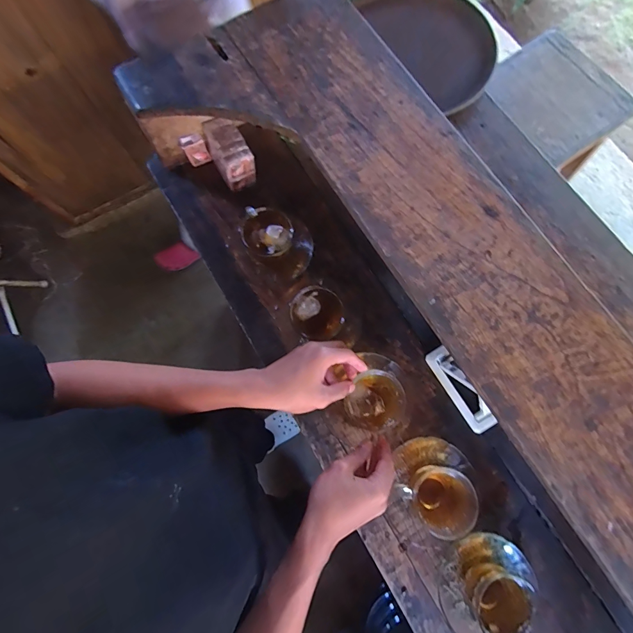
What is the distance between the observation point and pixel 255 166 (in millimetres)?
618

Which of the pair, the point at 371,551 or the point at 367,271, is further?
the point at 367,271

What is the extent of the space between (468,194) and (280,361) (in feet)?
1.115

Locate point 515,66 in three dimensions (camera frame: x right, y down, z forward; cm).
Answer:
(49.5, -62.1, 88.8)

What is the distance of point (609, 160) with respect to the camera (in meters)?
1.711

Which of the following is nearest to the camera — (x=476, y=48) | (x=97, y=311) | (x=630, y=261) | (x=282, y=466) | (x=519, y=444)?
(x=519, y=444)

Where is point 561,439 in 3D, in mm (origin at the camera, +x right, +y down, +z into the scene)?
(281, 141, 409)

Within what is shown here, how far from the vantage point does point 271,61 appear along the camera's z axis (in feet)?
1.779

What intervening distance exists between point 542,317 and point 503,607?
37.8 centimetres

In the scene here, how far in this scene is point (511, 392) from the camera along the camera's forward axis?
424mm

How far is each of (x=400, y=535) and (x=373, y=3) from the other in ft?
3.238

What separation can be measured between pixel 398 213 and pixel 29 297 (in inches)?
63.13

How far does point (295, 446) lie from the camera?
4.327 ft

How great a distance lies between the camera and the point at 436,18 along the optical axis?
72.4 centimetres

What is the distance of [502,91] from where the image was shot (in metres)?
0.864

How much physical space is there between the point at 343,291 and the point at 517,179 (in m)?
0.400

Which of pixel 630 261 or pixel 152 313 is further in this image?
pixel 152 313

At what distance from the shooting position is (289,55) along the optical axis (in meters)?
0.550

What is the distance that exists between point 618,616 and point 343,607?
3.793 feet

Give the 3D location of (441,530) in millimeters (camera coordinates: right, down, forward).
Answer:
(161, 276, 460)

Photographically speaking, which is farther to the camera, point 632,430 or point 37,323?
point 37,323

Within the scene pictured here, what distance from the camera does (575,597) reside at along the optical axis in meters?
0.498

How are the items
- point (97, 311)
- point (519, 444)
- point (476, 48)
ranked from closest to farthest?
point (519, 444)
point (476, 48)
point (97, 311)
